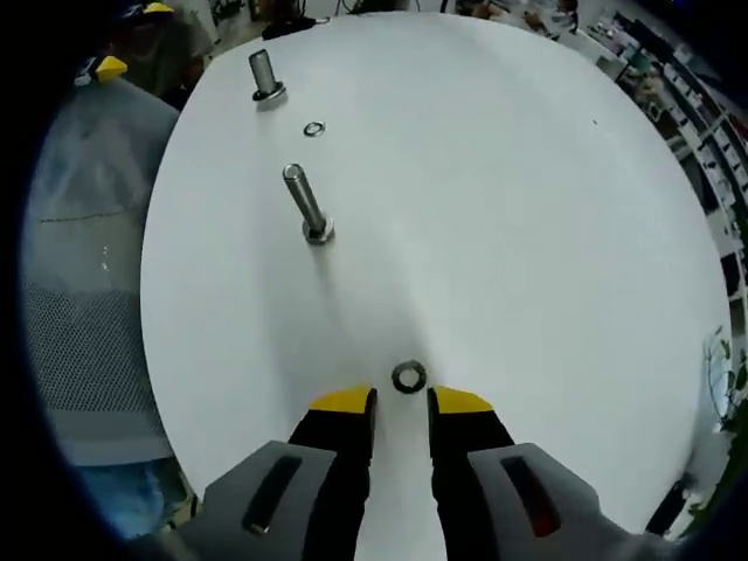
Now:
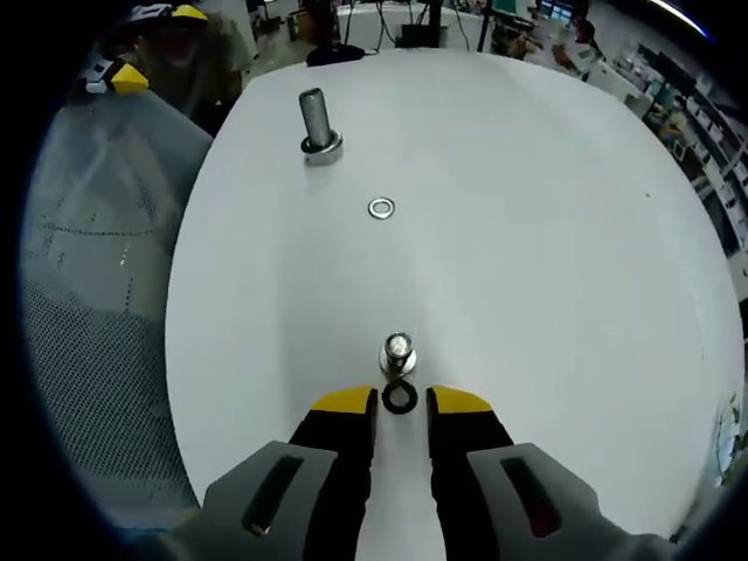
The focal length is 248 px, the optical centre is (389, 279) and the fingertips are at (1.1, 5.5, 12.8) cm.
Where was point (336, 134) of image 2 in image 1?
[281, 84]
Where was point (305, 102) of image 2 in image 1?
[254, 62]
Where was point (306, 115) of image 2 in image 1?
[255, 72]
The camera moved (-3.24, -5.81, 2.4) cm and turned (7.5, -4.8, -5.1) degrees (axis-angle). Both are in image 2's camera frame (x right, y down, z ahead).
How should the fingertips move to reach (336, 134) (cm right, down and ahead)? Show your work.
Match in image 1: (281, 84)
Lens distortion: too large to triangulate
Estimated depth: about 18.9 cm
Right of the camera: about -4.8 cm
Down from the camera: about -12.8 cm
Offset = (right, down, depth) - fingertips = (-4.8, -12.8, 18.9) - (1.1, 5.5, 12.8) = (-5.9, -18.3, 6.1) cm
Between the fingers? no
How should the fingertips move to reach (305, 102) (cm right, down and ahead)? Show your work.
Match in image 1: (254, 62)
Lens distortion: too large to triangulate
Estimated depth: about 14.4 cm
Right of the camera: about -6.4 cm
Down from the camera: about -13.4 cm
Offset = (right, down, depth) - fingertips = (-6.4, -13.4, 14.4) - (1.1, 5.5, 12.8) = (-7.5, -18.9, 1.6) cm
Between the fingers? no
